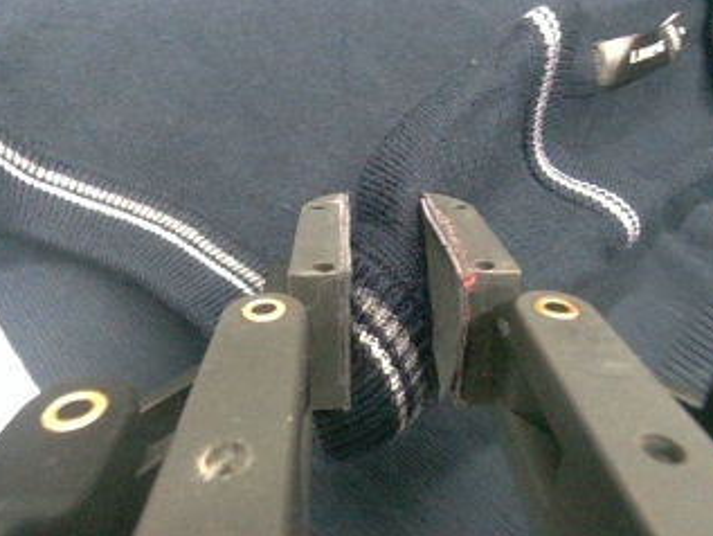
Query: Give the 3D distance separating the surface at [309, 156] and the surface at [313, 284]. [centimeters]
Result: Roughly 10.1 cm
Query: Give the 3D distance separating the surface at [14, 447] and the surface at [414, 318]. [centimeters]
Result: Roughly 8.0 cm
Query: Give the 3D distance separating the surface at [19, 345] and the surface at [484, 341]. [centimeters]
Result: Roughly 11.4 cm
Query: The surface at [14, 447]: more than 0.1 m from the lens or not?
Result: No
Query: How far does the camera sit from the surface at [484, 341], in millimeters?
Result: Roughly 91 mm
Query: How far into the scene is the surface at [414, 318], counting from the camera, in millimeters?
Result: Roughly 115 mm
